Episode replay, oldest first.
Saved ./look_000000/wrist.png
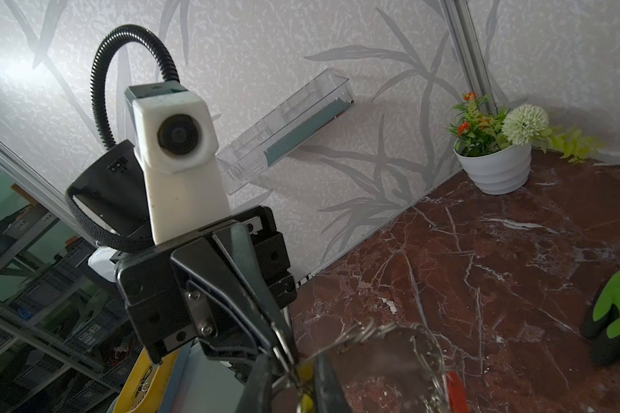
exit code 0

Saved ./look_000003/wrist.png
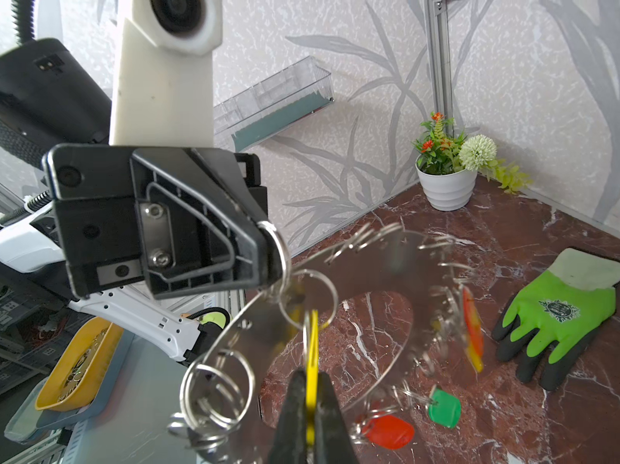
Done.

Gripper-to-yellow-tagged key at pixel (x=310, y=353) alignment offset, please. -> right 0.3 cm, up 1.4 cm
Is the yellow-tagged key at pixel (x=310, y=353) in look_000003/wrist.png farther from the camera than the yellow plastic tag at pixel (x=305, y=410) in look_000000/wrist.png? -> yes
